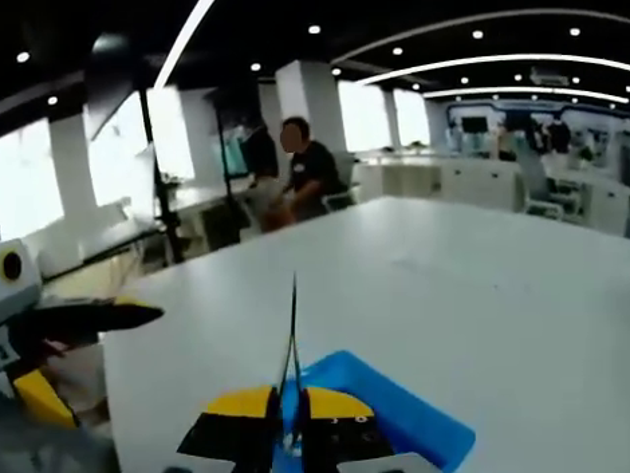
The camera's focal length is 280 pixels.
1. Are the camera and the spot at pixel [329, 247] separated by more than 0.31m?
Yes.
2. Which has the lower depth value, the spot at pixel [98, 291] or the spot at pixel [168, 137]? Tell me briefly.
That would be the spot at pixel [98, 291].
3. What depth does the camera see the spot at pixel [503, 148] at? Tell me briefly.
It's about 3.84m away.
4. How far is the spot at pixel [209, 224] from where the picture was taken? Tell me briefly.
2.66m.
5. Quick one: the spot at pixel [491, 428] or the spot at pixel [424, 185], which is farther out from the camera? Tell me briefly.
The spot at pixel [424, 185] is the more distant one.
